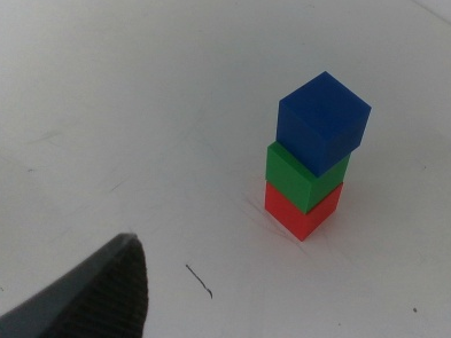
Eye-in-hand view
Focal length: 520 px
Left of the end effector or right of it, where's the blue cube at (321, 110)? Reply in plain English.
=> The blue cube at (321, 110)? right.
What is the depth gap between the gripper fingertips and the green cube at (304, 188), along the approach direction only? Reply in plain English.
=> Something like 0.274 meters.
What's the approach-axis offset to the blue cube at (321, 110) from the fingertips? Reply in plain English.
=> Approx. 0.265 meters.
